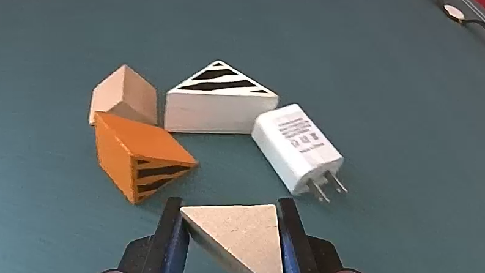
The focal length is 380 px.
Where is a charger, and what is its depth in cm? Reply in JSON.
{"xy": [304, 159], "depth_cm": 18.2}
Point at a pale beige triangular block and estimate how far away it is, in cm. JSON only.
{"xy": [240, 236], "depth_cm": 10.0}
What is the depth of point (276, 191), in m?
0.192
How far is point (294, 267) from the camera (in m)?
0.087
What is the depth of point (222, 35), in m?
0.283
